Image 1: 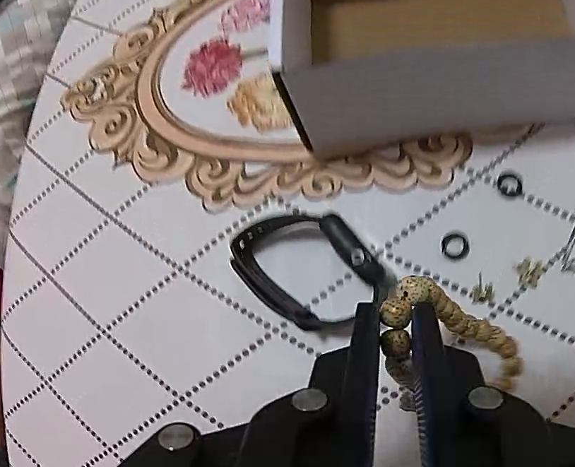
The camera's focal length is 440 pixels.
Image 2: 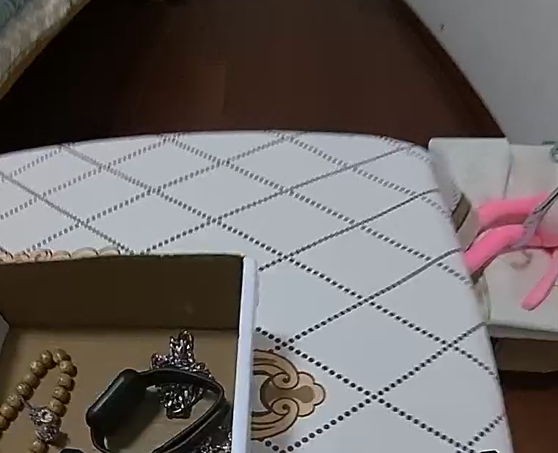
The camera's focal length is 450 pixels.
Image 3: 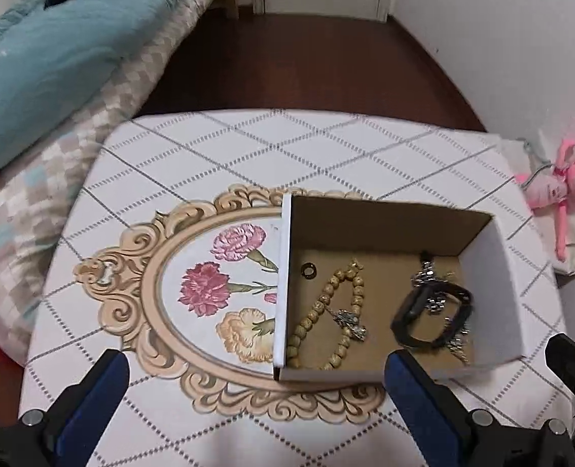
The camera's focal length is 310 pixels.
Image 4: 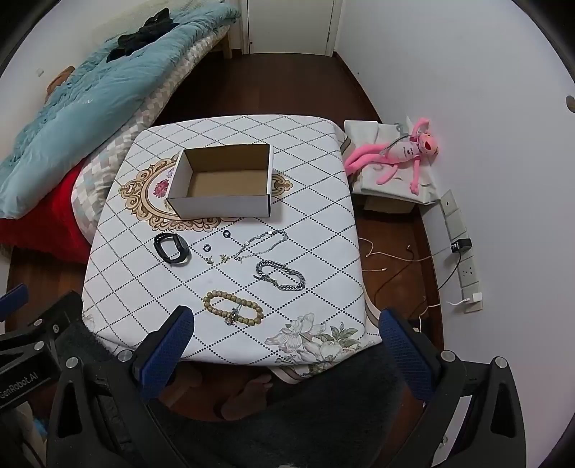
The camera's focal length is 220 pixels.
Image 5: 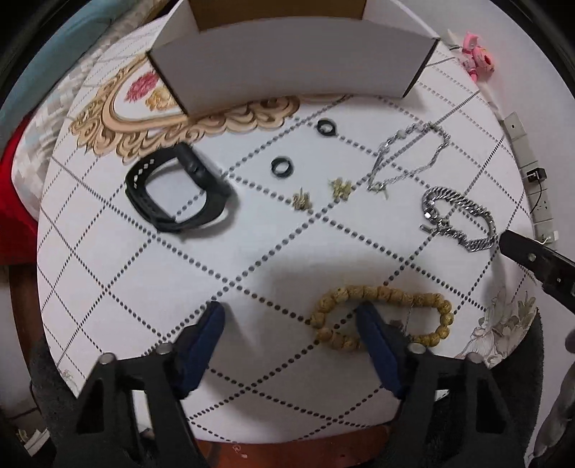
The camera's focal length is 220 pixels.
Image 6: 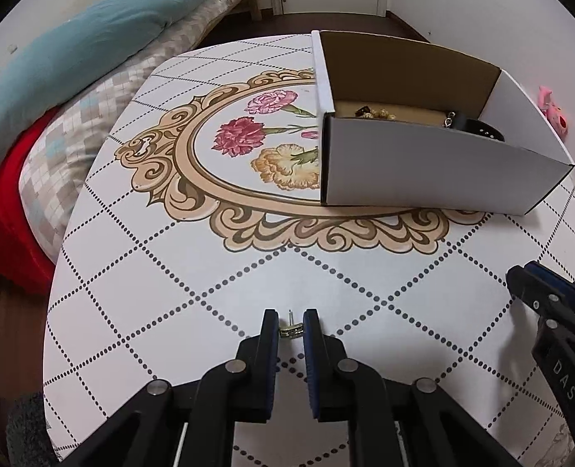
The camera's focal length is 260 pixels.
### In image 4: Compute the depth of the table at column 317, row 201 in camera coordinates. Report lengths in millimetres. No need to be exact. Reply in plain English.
The camera is 419 mm from the table at column 317, row 201.

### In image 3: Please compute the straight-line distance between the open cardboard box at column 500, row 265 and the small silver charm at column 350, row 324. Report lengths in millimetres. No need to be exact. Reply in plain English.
Somewhere around 133 mm.

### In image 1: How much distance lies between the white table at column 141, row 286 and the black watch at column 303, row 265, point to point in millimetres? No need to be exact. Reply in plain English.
Estimated: 94 mm.

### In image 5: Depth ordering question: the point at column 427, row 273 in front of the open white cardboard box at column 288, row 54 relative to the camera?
no

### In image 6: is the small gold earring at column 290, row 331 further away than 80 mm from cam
yes

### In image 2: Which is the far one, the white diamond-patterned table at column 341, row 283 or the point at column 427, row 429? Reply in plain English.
Farther: the white diamond-patterned table at column 341, row 283

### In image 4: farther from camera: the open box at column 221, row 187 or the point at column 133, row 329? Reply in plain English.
That's the open box at column 221, row 187.

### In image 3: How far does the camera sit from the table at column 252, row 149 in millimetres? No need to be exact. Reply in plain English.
It's roughly 340 mm from the lens.

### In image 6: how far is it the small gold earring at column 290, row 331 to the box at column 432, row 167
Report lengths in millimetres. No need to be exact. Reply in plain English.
I'd say 116 mm.

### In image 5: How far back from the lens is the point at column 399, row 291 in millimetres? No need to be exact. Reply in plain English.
Its depth is about 116 mm.

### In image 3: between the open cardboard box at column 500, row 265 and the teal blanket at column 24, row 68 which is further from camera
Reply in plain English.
It would be the teal blanket.

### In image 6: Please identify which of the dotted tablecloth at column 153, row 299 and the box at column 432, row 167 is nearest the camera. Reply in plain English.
The box is closer.

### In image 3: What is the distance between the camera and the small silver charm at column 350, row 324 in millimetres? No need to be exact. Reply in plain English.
230 mm, roughly.

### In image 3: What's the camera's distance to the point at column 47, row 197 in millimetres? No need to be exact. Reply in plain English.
Roughly 301 mm from the viewpoint.

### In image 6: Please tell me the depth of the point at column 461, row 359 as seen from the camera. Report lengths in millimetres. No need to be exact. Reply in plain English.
The camera is 109 mm from the point at column 461, row 359.

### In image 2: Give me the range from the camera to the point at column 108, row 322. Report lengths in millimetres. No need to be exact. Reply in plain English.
The point at column 108, row 322 sits about 265 mm away.

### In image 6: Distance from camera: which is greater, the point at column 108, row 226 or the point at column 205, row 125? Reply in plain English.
Farther: the point at column 205, row 125

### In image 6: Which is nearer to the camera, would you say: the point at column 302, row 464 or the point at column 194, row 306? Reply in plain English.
The point at column 302, row 464 sits closer.

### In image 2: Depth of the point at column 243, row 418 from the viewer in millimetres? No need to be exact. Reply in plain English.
Estimated at 167 mm.

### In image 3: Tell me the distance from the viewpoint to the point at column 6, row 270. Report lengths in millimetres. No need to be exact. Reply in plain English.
It's about 237 mm away.

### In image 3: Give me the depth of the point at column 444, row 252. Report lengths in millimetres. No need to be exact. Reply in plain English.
About 267 mm from the camera.

